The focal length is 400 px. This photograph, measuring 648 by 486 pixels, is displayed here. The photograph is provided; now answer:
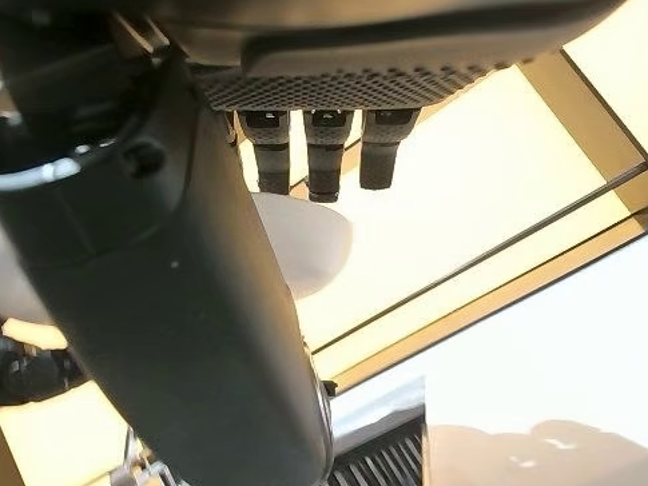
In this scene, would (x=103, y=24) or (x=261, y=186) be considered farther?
(x=261, y=186)

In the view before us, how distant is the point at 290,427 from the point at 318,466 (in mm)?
25

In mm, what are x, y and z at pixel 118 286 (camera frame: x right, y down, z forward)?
(-28, 6, 52)

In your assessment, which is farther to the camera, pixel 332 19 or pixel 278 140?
pixel 278 140

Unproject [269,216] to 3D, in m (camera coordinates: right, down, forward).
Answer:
(-0.020, -0.010, 0.148)

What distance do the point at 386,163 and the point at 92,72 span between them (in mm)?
123

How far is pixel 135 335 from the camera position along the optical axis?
0.187 feet

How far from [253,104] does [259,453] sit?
73mm

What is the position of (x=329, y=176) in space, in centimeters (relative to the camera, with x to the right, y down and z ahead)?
(0.2, -2.9, 18.0)

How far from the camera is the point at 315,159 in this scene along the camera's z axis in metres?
0.170

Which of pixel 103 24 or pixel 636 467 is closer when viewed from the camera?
pixel 103 24

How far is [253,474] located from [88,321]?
0.059 meters

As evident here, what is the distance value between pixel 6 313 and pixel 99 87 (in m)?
0.173

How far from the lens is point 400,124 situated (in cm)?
13.8

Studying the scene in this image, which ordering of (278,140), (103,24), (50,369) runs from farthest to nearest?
1. (50,369)
2. (278,140)
3. (103,24)

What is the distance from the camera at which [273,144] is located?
0.474 ft

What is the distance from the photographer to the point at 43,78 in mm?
44

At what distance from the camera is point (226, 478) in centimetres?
9.0

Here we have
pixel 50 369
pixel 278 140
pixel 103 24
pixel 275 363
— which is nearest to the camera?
pixel 103 24

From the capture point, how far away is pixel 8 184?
1.76 inches

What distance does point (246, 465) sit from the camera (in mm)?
88

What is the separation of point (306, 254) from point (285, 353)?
0.081m

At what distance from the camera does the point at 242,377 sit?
0.069 metres
